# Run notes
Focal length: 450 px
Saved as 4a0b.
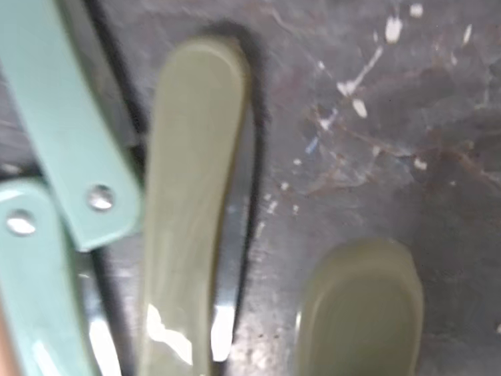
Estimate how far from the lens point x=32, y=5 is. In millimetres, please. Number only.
124

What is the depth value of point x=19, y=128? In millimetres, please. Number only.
139

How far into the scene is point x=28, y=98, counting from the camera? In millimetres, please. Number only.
129

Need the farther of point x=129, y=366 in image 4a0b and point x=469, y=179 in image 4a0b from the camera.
point x=129, y=366 in image 4a0b

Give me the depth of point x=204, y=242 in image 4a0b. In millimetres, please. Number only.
122

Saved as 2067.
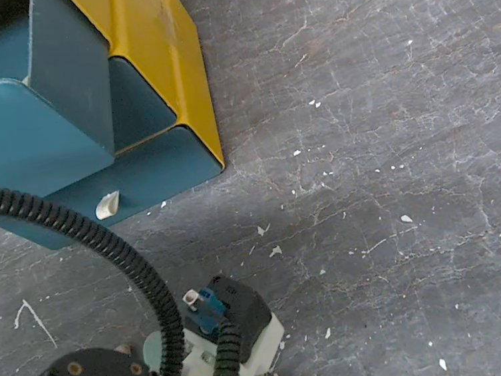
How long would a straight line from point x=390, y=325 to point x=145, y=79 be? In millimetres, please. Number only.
241

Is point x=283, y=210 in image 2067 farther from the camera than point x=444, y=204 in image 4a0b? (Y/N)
Y

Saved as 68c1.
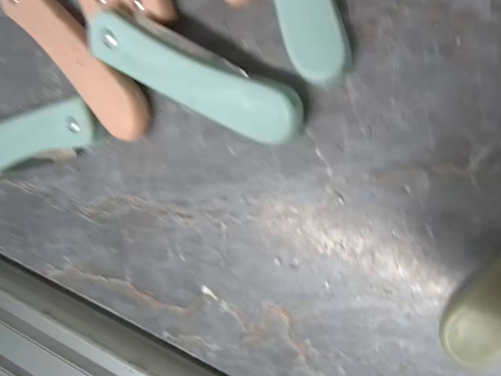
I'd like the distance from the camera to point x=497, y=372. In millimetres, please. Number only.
145

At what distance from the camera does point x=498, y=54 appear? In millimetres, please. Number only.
132

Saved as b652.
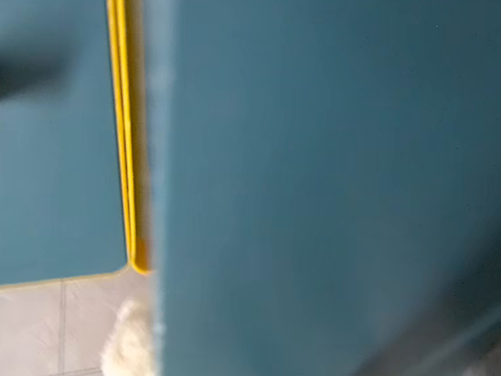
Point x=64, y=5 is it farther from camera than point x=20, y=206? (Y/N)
N

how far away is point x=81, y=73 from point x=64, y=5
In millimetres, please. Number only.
20

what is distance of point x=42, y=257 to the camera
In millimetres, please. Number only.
203

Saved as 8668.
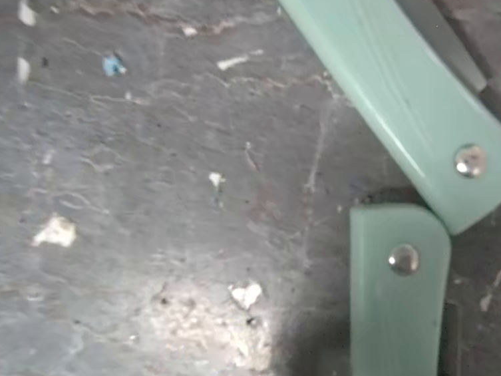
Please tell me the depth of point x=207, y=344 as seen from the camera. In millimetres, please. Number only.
120

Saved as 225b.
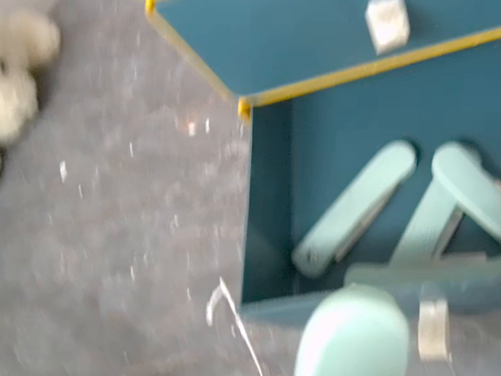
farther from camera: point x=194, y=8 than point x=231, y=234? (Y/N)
N

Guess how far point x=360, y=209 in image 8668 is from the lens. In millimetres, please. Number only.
99

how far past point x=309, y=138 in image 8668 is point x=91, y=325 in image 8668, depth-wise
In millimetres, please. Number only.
24

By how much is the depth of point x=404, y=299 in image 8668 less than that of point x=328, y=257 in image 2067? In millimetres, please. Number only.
262

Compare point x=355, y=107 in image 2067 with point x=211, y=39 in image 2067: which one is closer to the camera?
point x=355, y=107 in image 2067

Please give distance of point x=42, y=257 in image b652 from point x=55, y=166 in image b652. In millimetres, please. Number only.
46

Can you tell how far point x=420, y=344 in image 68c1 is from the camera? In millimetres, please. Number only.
162

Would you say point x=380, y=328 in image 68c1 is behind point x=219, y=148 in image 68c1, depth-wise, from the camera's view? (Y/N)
N

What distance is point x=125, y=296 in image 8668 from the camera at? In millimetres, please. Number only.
126

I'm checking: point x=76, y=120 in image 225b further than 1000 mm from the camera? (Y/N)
N

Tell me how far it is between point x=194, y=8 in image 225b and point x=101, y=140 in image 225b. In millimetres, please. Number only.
246

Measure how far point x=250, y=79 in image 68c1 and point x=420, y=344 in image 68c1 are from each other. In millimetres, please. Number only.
116

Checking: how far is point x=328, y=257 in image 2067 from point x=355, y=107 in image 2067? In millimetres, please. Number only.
140

